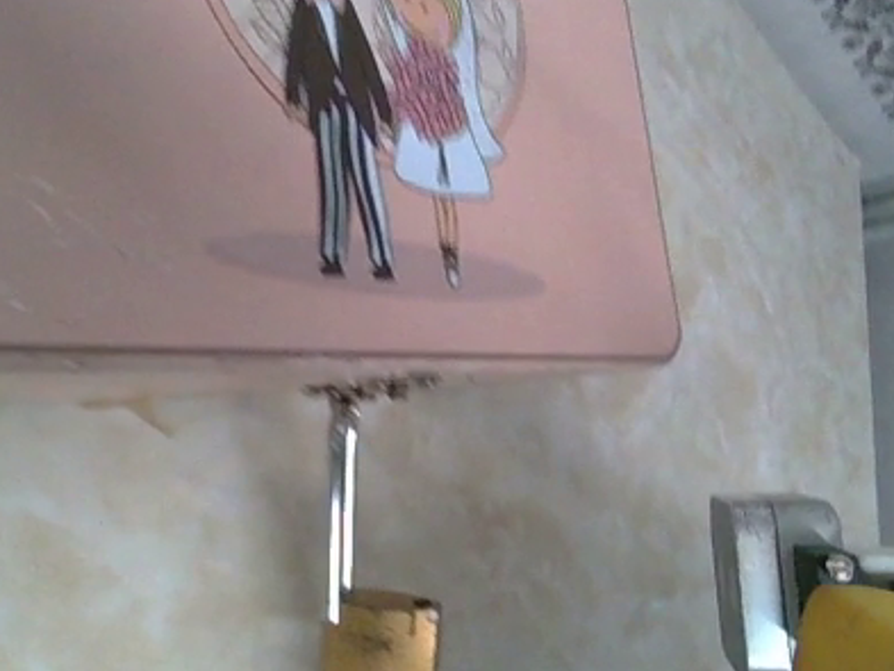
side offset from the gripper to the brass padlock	0.8 centimetres to the right
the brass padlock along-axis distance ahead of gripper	9.5 centimetres
